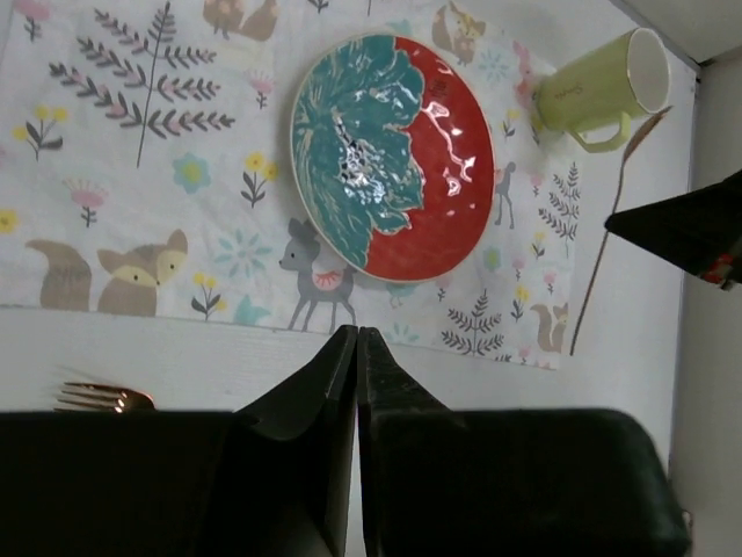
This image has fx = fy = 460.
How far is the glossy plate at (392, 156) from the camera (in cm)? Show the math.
Actual size ≈ 21.1 cm
Edge pixels: (393, 35), (393, 281)
Apparent size = 281 − 35 = 246 px
Depth = focal length × actual size / apparent size = 460 × 21.1 / 246 = 39.5 cm
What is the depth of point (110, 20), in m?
0.295
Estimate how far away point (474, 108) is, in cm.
43.7
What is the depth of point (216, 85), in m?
0.330
